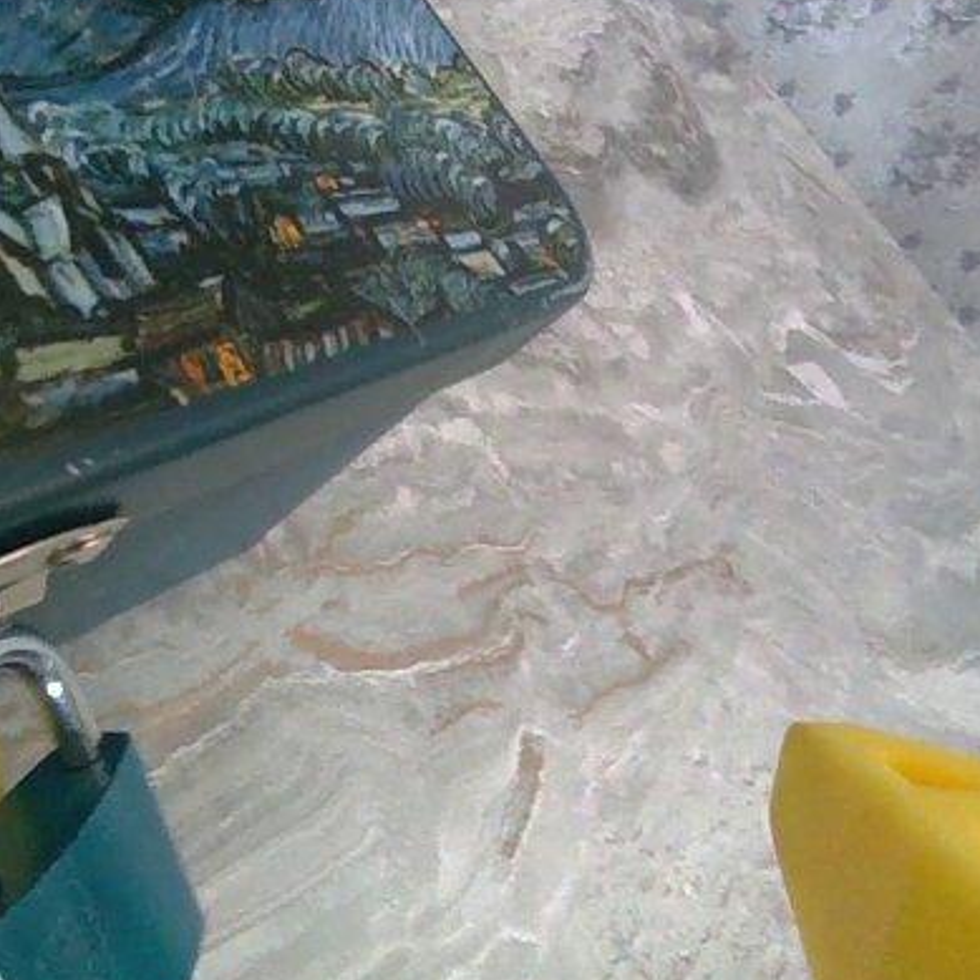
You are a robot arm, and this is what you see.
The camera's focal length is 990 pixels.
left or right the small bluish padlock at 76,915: left
